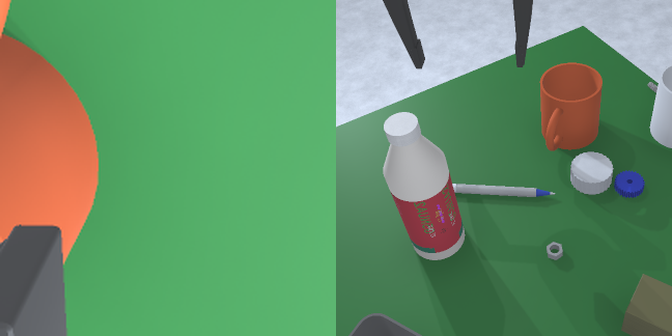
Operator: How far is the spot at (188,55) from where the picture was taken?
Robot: Roughly 27.6cm from the viewpoint.
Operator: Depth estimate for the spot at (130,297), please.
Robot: Somewhere near 30.3cm.
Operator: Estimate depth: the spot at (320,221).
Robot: Estimated at 28.8cm.
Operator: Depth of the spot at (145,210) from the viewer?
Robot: 29.3cm, roughly.
